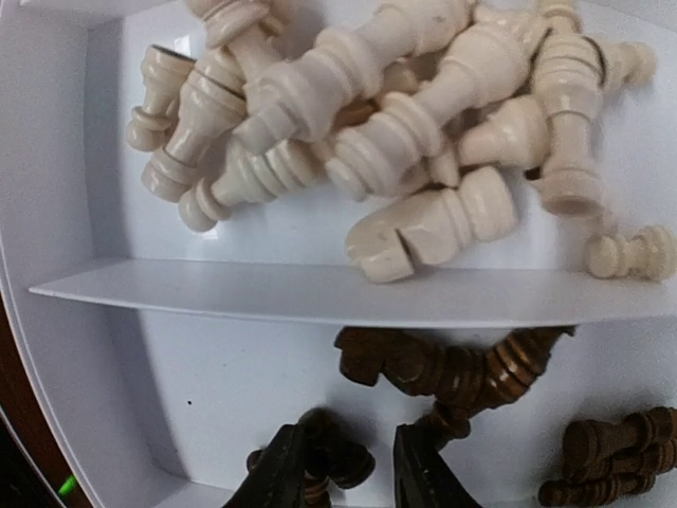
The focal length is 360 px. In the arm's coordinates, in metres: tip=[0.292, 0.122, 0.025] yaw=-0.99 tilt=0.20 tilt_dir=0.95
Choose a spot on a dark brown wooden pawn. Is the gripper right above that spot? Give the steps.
Dark brown wooden pawn: at (600, 492)
Going straight down, the gripper lands at: (352, 414)
Error right in the picture: about 0.098 m
Error up in the picture: about -0.040 m
Picture right, in the arm's axes = (cos(yaw), sin(yaw)) = (cos(-0.99), sin(-0.99)) = (0.549, -0.836)
Picture up, in the arm's axes = (-sin(yaw), cos(yaw)) = (0.836, 0.549)
Move = error right * picture right + error up * picture up = 0.098 * (0.549, -0.836) + (-0.040) * (0.836, 0.549) = (0.020, -0.104) m
Goal = tip + move = (0.292, 0.122) + (0.020, -0.104) = (0.312, 0.018) m
Length of the move = sqrt(0.020^2 + (-0.104)^2) = 0.106 m
Lined up (within 0.02 m)? 0.106 >= 0.02, so no
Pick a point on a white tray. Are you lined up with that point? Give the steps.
White tray: at (116, 375)
Going straight down, the gripper lands at: (352, 414)
Error right in the picture: about -0.087 m
Error up in the picture: about 0.007 m
Picture right, in the arm's axes = (cos(yaw), sin(yaw)) = (cos(-0.99), sin(-0.99)) = (0.549, -0.836)
Picture up, in the arm's axes = (-sin(yaw), cos(yaw)) = (0.836, 0.549)
Move = error right * picture right + error up * picture up = -0.087 * (0.549, -0.836) + 0.007 * (0.836, 0.549) = (-0.042, 0.077) m
Goal = tip + move = (0.292, 0.122) + (-0.042, 0.077) = (0.250, 0.199) m
Length of the move = sqrt((-0.042)^2 + 0.077^2) = 0.088 m
Lined up (within 0.02 m)? 0.088 >= 0.02, so no
